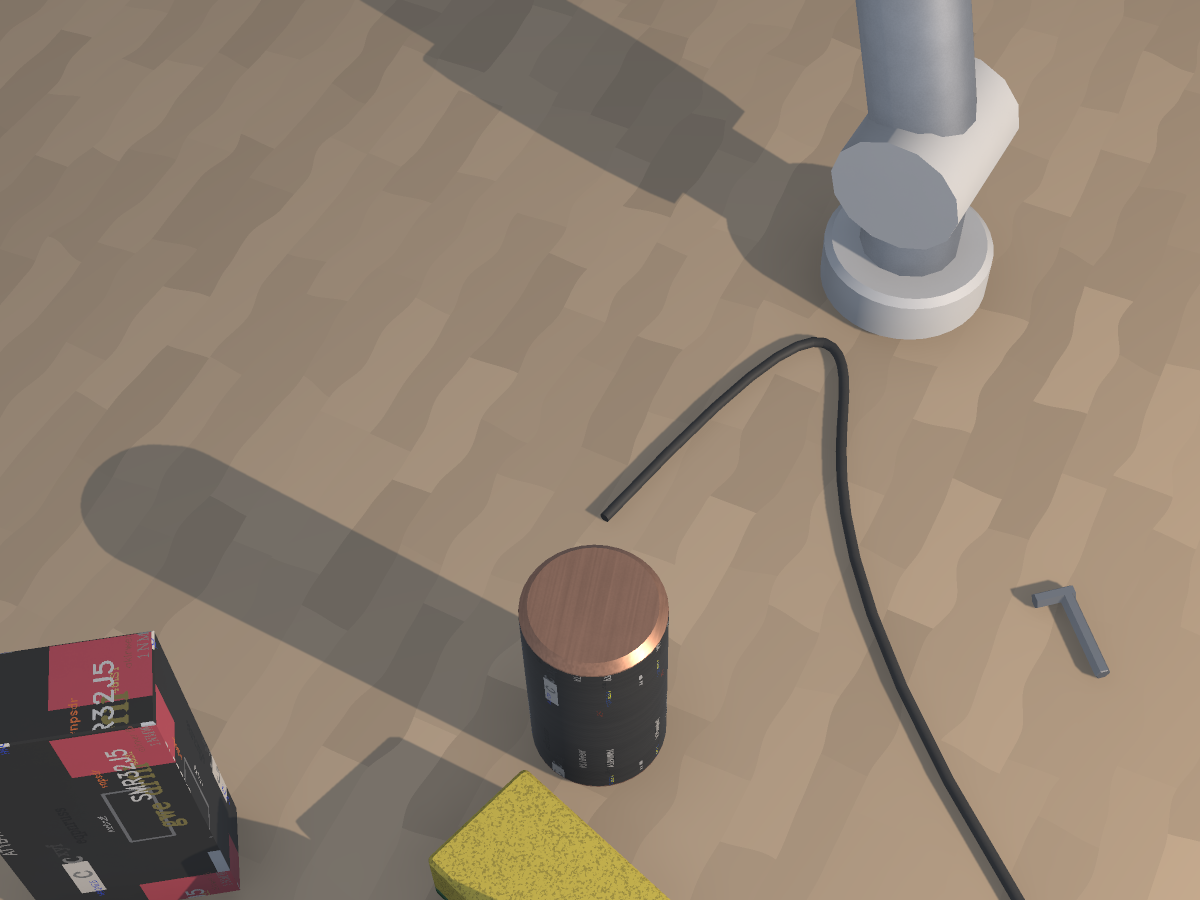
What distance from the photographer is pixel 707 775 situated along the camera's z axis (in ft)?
2.82

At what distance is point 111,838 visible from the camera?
764 mm

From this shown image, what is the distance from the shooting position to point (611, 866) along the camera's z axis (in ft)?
2.61

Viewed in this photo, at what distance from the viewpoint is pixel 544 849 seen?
800 millimetres

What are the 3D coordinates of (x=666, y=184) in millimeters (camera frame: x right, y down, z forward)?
(40, -162, 1082)

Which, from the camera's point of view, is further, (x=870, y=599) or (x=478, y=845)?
(x=870, y=599)

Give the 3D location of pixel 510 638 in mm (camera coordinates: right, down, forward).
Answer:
(-46, 96, 905)

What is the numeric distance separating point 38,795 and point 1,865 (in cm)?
14.4

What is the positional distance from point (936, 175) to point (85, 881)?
53.1cm

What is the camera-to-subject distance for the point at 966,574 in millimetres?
921

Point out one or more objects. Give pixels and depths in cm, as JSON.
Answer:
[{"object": "can", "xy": [596, 663], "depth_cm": 75.8}]

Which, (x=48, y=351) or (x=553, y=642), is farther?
(x=48, y=351)

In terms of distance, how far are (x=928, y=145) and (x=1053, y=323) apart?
0.17m

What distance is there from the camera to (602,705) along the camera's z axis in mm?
783

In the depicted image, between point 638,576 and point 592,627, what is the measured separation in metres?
0.03

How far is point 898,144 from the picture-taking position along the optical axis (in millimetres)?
901

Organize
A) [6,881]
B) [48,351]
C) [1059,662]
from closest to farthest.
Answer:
[6,881] → [1059,662] → [48,351]

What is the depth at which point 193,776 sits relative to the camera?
2.466 ft
